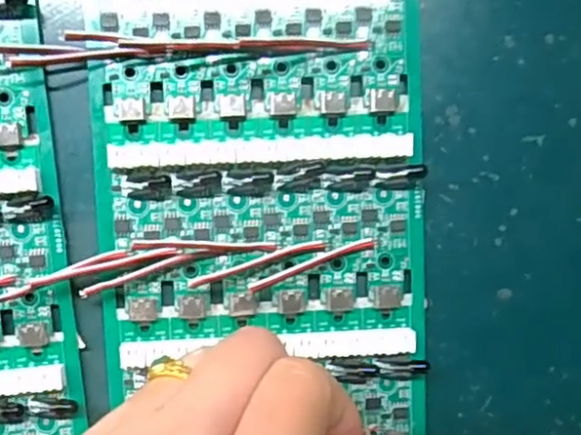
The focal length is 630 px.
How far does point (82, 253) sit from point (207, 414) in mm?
77

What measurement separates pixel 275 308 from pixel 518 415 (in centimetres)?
9.5

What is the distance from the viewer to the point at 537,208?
0.223m

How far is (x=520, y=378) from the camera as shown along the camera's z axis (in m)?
0.221

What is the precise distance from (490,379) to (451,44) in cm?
11.4

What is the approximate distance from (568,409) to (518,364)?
0.083 ft

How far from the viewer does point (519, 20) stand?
8.81 inches

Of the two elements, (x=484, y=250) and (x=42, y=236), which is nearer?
(x=42, y=236)

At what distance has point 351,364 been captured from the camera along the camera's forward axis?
20.8cm

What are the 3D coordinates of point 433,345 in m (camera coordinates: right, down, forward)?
(0.049, 0.045, 0.216)

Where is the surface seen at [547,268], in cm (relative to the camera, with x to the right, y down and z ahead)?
(8.8, 1.9, 22.3)

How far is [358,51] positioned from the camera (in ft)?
0.697

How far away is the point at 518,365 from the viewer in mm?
220

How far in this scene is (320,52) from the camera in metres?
0.211

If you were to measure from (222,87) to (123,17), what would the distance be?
3.7 cm

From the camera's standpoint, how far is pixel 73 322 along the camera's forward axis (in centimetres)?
19.8

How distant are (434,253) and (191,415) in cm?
10.6

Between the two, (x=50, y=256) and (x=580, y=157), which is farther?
(x=580, y=157)

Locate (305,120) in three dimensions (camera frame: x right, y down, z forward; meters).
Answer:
(0.004, -0.031, 0.210)

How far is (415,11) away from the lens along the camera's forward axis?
21.7cm

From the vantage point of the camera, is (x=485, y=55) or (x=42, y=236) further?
(x=485, y=55)
